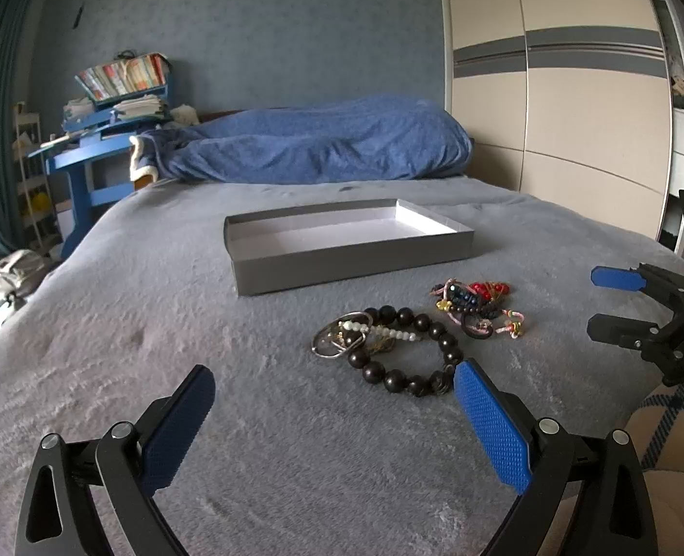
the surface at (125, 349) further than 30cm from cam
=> no
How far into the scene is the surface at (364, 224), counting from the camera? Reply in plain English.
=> The range from the camera to the surface at (364, 224) is 47.6cm.
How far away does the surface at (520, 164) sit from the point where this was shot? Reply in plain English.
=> The distance from the camera to the surface at (520, 164) is 141.4cm.
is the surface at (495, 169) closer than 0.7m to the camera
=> no
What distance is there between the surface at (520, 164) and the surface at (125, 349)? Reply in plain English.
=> The actual distance between the surface at (520, 164) and the surface at (125, 349) is close to 186.2cm.
